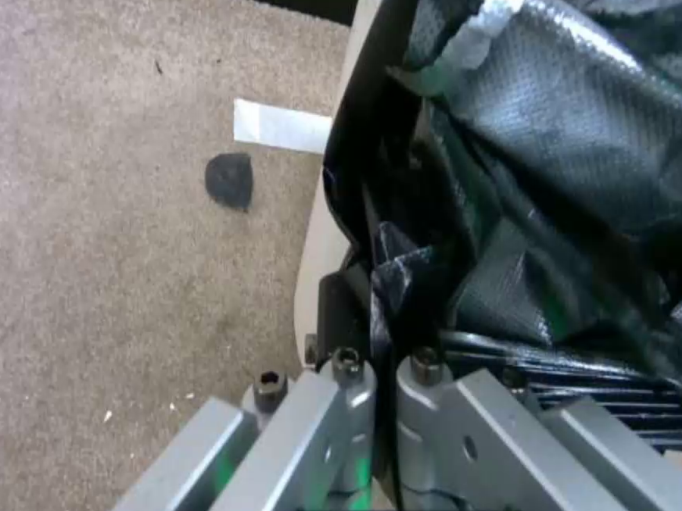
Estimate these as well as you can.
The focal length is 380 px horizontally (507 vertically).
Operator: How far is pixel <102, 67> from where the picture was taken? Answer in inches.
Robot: 16.2 in.
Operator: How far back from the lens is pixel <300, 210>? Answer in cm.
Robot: 41.6 cm.
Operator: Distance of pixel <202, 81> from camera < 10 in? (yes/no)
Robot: No.
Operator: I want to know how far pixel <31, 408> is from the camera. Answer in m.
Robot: 0.274 m.
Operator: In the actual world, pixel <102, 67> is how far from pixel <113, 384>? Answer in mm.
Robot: 270 mm.
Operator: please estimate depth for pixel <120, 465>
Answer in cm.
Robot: 27.9 cm.
